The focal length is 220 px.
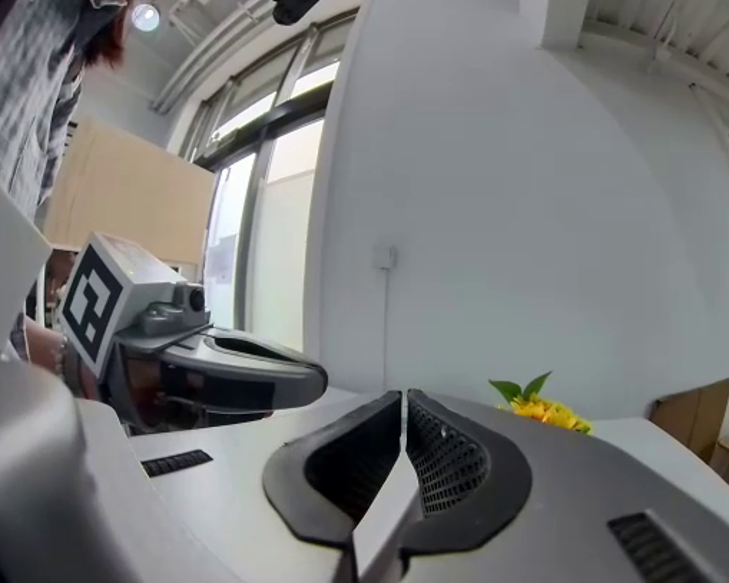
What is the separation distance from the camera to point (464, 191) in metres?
0.67

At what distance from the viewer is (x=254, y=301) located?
1597 millimetres

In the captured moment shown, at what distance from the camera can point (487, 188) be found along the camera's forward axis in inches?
24.87

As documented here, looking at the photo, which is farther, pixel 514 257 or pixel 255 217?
pixel 255 217

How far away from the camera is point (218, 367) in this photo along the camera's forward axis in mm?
109

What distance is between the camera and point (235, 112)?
2113 mm

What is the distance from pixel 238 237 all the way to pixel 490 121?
183.7cm

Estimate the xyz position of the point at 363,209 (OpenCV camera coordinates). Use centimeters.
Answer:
(-1.1, -32.8, 84.3)

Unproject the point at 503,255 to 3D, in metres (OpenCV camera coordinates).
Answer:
(0.447, -0.118, 0.609)

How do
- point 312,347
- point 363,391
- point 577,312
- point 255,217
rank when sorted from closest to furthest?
point 577,312 < point 363,391 < point 312,347 < point 255,217

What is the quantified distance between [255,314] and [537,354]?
1717 mm

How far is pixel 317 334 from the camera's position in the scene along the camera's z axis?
0.90 metres

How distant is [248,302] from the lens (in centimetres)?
160.1

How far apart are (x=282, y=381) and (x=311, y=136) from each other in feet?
6.06

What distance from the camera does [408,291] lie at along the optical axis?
0.75 metres

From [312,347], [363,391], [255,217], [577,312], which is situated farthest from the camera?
[255,217]

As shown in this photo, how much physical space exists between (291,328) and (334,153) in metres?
1.05

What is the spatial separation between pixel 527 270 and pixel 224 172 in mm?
2718

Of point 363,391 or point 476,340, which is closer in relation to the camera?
point 476,340

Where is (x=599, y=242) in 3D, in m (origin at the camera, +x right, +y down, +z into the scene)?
(0.761, -0.162, 0.454)

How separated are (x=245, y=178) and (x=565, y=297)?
2.37 m

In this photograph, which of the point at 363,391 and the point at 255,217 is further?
the point at 255,217

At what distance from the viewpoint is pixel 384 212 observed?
2.630 ft
